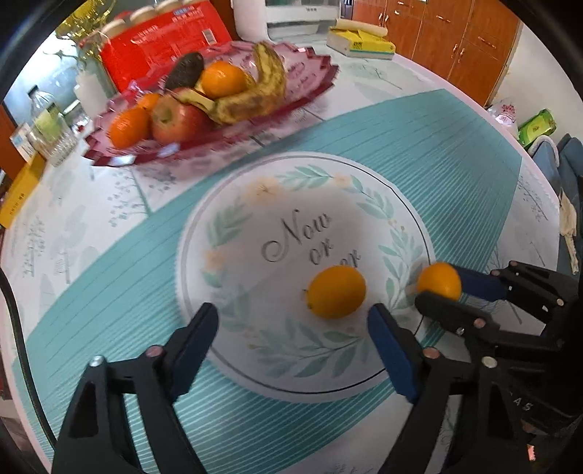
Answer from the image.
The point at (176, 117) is 54 mm above the table.
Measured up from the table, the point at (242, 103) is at 48 mm.
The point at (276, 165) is 0 mm above the table.
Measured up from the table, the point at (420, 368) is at 73 mm.
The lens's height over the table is 147 mm.
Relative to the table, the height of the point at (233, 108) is 48 mm.
